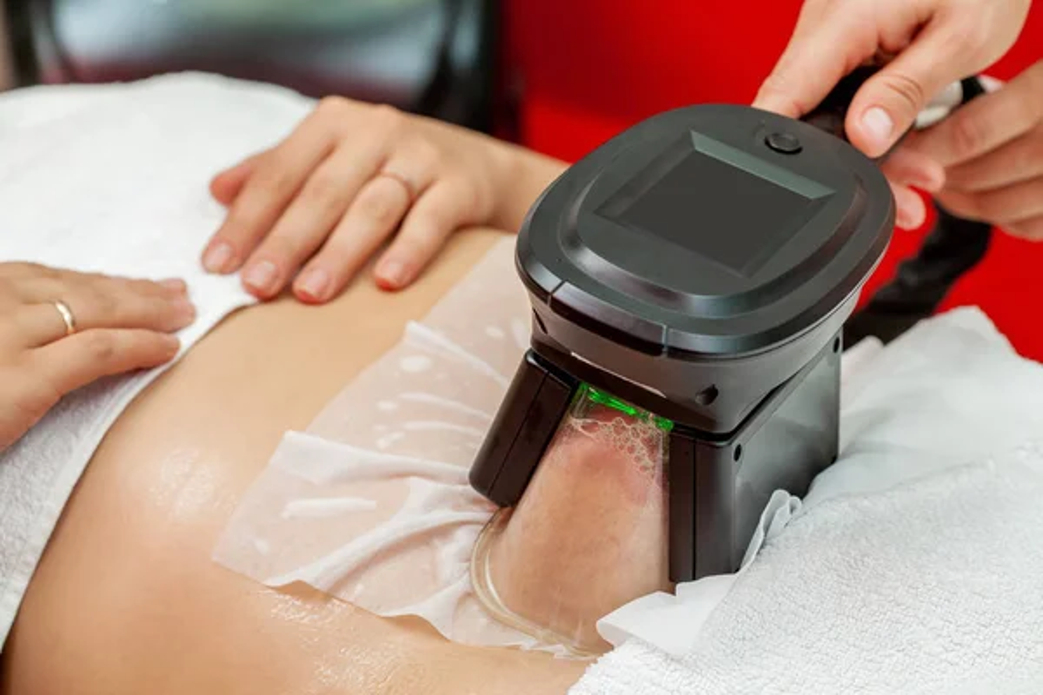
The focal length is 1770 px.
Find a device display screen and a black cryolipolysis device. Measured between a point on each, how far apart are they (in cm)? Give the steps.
Device display screen: pixel (715, 207), depth ~ 73.4 cm
Black cryolipolysis device: pixel (708, 306), depth ~ 69.5 cm
Gap across the image ~ 4.3 cm
Depth gap = 73.4 - 69.5 = 3.9 cm
Straight-line distance = sqrt(gap across the image**2 + depth gap**2) = sqrt(4.3**2 + 3.9**2) = 5.8 cm
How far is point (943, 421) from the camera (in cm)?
89.5
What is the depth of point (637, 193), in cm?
74.0
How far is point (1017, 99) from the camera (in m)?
0.962
